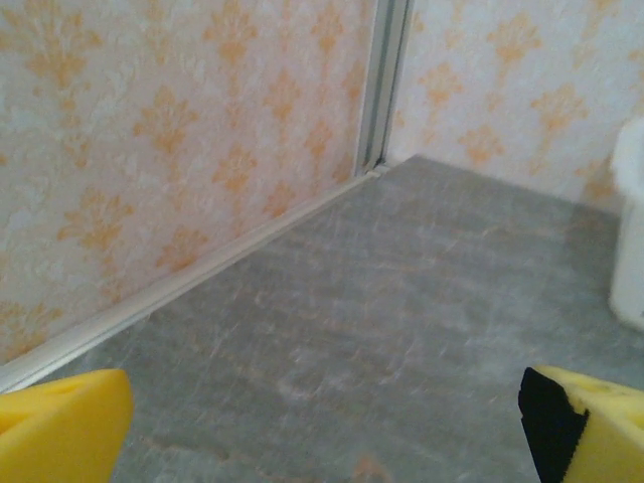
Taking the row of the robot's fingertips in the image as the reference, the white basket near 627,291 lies above it.
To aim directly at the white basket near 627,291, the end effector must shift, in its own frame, down.
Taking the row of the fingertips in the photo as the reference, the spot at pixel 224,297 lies above it.
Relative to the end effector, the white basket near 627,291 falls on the right.
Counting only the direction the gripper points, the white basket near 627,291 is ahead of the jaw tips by 6.6 inches.
